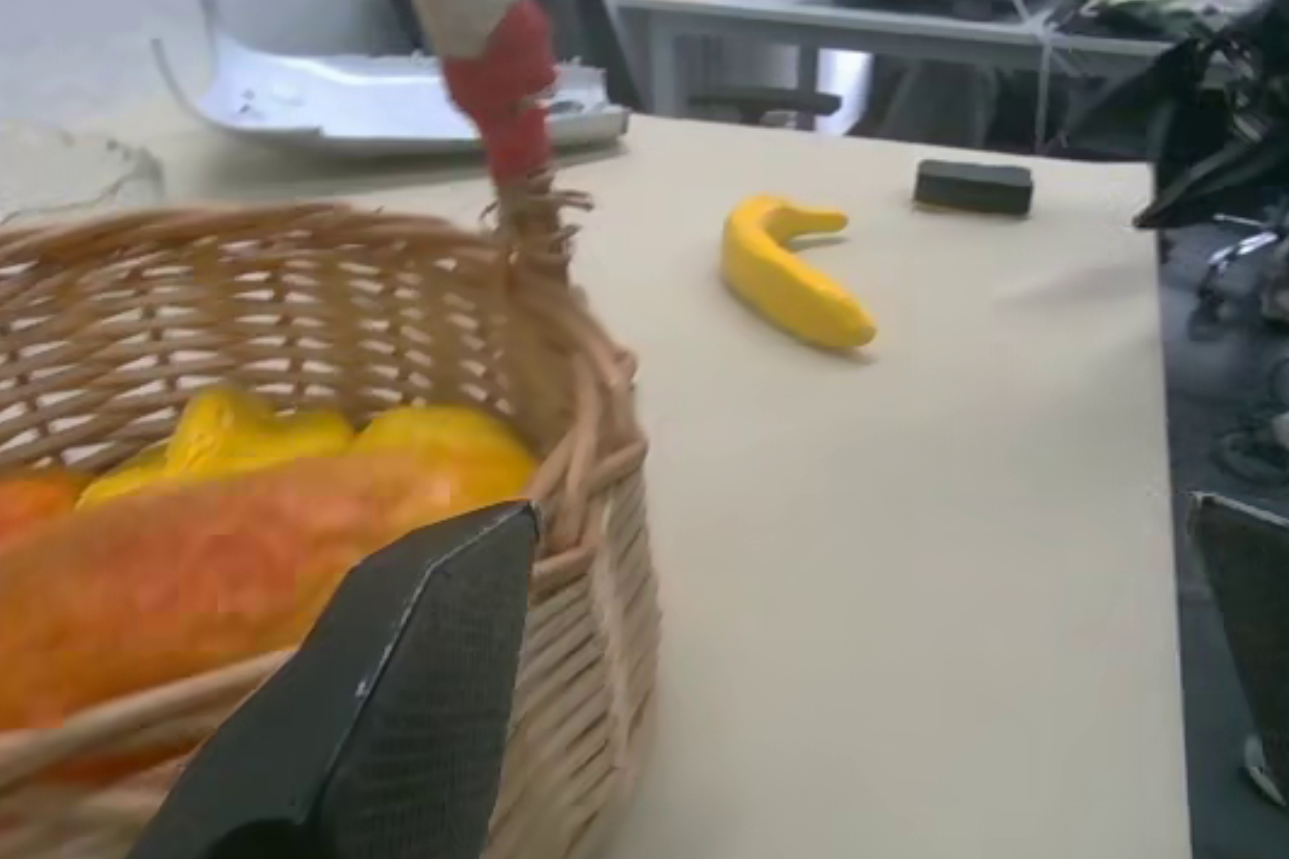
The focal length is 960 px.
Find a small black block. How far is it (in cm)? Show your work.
Position in the image: (973, 185)
Edges: (916, 181), (1031, 193)
Size in pixels = √((1031 - 916)² + (193 - 181)²) = 116 px
Actual size ≈ 7.1 cm
Distance from the camera = focal length × actual size / size in pixels = 960 × 7.1 / 116 = 58.8 cm
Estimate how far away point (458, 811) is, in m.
0.08
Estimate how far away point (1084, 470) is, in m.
0.36
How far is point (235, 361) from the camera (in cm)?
27.2
